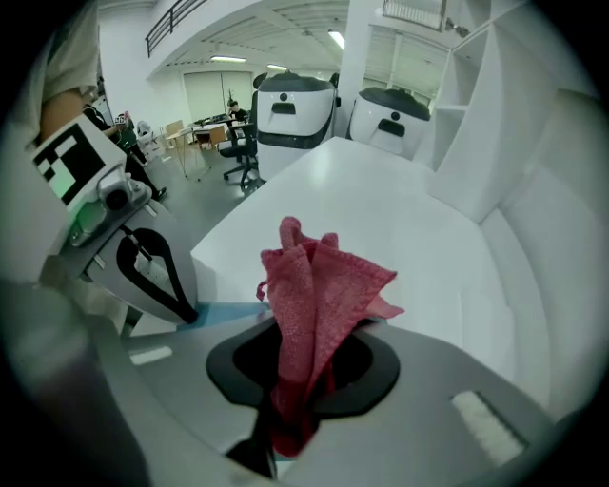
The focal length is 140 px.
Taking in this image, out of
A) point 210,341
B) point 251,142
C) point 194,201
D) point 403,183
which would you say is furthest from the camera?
point 194,201

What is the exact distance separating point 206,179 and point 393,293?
2.391 m

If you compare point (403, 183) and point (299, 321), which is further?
point (403, 183)

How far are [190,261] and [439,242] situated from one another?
1.269ft

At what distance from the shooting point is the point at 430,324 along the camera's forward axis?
128mm

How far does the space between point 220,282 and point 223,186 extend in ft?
6.217

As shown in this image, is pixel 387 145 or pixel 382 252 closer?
pixel 382 252

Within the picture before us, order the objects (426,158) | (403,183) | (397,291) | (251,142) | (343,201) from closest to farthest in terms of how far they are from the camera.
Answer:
(397,291) < (343,201) < (403,183) < (426,158) < (251,142)

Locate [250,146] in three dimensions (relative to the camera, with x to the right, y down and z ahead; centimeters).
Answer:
(-60.0, -97.9, 128.4)

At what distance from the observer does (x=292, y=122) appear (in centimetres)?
80.2

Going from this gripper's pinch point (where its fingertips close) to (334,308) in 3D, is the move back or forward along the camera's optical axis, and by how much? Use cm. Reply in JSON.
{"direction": "back", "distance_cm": 3.4}

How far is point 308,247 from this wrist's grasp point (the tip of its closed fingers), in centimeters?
4.8

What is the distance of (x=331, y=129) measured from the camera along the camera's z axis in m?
1.005

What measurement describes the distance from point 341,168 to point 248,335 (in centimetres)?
37.7

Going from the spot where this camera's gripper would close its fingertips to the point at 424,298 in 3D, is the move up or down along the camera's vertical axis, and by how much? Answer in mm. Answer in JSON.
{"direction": "down", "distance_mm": 23}

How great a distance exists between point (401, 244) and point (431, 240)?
0.274ft

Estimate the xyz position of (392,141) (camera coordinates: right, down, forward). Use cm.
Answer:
(53.3, -62.6, 72.9)

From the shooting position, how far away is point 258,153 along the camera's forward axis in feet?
3.490

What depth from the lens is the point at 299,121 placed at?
791 millimetres

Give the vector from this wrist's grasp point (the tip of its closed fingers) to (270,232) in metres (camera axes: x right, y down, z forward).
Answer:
(-0.045, -0.063, 0.086)

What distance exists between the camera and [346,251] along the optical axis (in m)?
0.185

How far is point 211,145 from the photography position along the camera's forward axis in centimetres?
243.5

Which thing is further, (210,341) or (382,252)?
(382,252)

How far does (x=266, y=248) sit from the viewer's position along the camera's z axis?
17.6 centimetres

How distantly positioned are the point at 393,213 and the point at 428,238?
0.265 feet

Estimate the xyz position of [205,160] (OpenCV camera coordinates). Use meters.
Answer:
(-1.916, -1.478, 2.127)

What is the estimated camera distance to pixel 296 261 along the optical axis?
93mm
